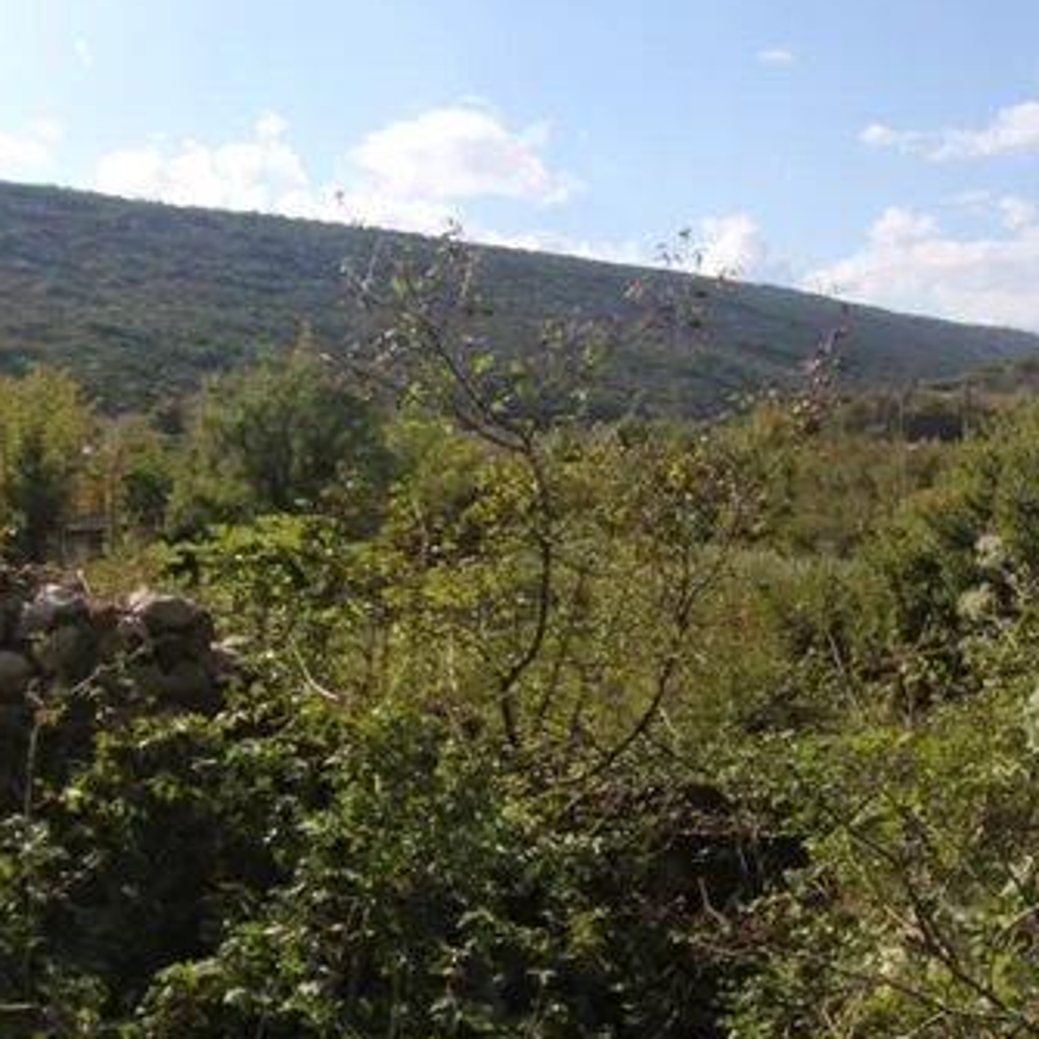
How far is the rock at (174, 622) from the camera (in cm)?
503.1
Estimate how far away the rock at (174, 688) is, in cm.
499.2
